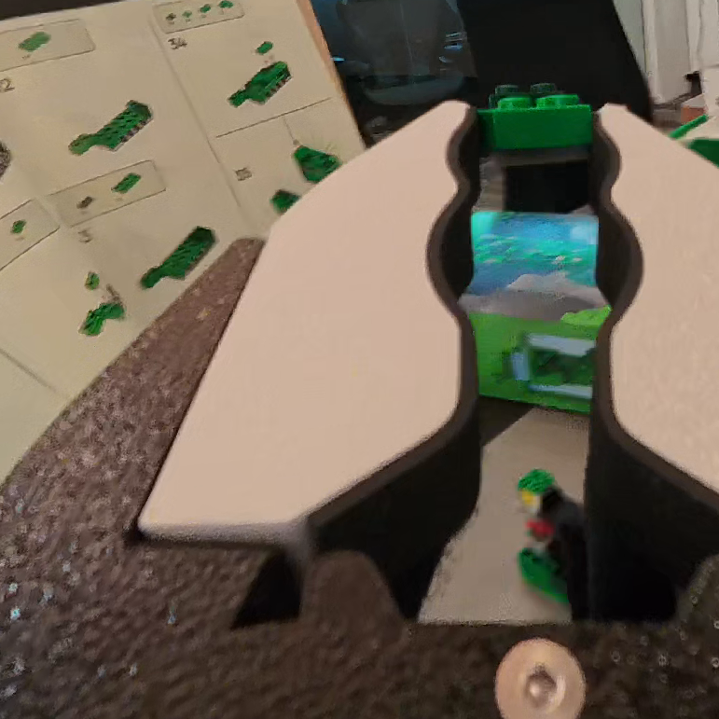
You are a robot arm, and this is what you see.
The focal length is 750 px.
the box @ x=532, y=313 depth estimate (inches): 22.1
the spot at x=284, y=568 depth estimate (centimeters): 7.2
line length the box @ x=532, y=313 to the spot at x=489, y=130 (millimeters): 457
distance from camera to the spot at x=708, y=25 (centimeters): 390.0
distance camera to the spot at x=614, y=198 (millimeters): 96
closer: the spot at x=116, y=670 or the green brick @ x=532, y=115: spot at x=116, y=670
